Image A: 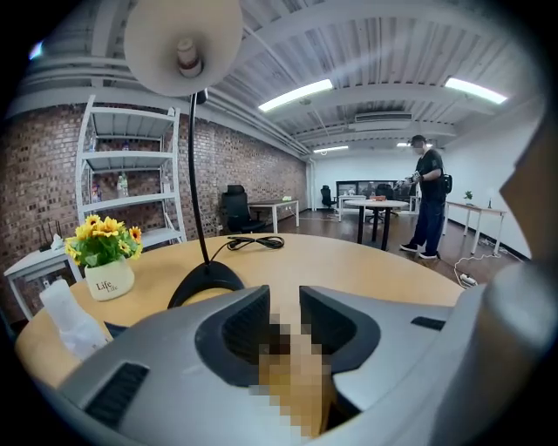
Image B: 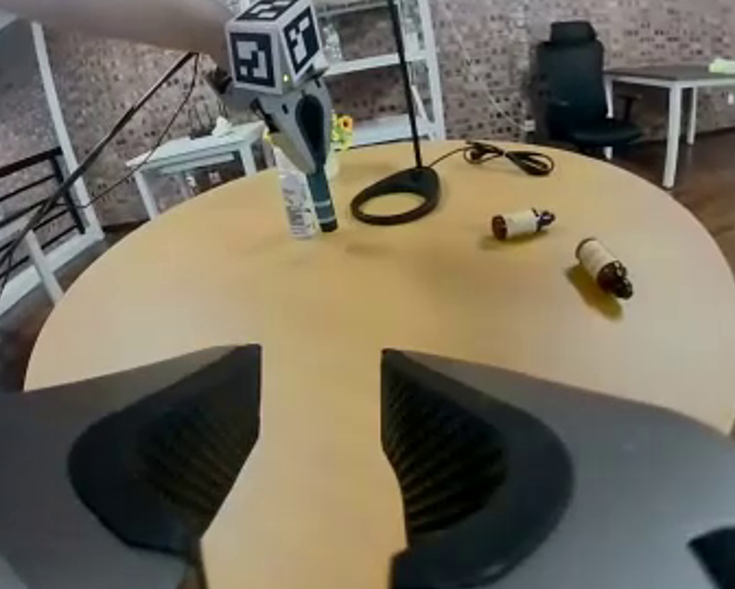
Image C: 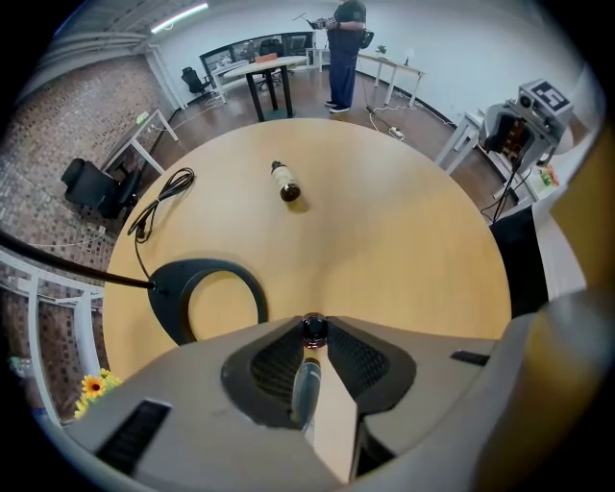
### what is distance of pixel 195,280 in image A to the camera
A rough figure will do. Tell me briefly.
Roughly 0.2 m.

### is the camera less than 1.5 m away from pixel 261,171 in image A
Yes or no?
No

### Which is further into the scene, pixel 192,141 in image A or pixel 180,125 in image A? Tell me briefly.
Looks like pixel 180,125 in image A.

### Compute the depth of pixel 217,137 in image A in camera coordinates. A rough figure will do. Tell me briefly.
Around 2.1 m.

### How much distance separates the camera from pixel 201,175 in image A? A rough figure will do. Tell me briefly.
Somewhere near 2.0 m.

